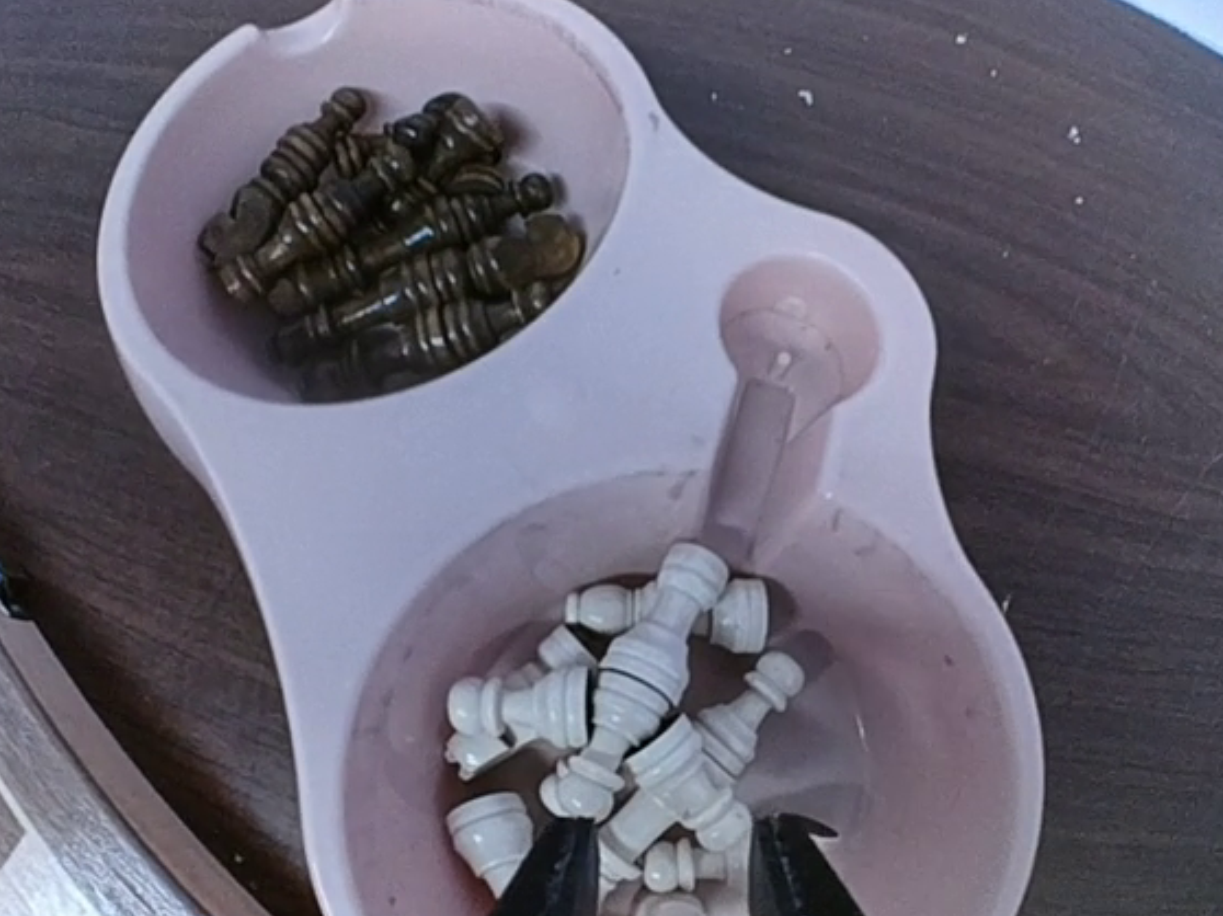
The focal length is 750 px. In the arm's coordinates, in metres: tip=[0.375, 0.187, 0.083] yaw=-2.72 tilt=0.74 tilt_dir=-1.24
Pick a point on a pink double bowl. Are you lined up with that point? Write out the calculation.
Pink double bowl: pixel (419, 527)
Going straight down, the gripper lands at: (652, 809)
Error right in the picture ≈ -0.042 m
Error up in the picture ≈ 0.051 m
Picture right, in the arm's axes = (cos(yaw), sin(yaw)) = (cos(-2.72), sin(-2.72)) = (-0.912, -0.409)
Picture up, in the arm's axes = (-sin(yaw), cos(yaw)) = (0.409, -0.912)
Move = error right × picture right + error up × picture up = -0.042 × (-0.912, -0.409) + 0.051 × (0.409, -0.912) = (0.059, -0.029) m
New position = tip + move = (0.375, 0.187) + (0.059, -0.029) = (0.434, 0.158) m
Distance to move = √(0.059² + (-0.029)²) = 0.066 m
Lined up (within 0.02 m)? 0.066 ≥ 0.02, so no
